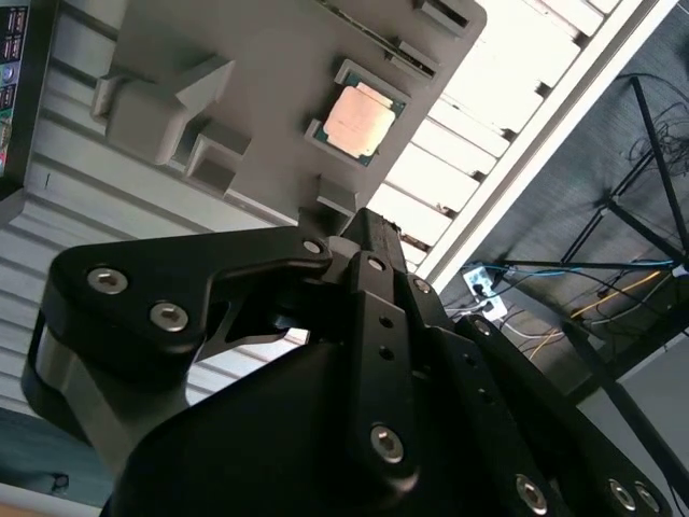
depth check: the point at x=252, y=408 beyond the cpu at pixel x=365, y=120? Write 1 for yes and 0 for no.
0
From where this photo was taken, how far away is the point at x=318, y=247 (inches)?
Roughly 4.6 in
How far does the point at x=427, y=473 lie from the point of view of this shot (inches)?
Roughly 2.7 in
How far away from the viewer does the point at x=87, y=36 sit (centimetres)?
Roughly 29.6 cm
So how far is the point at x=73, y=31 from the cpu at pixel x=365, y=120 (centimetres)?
Roughly 21.3 cm
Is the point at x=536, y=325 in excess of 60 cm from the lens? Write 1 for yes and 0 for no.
1
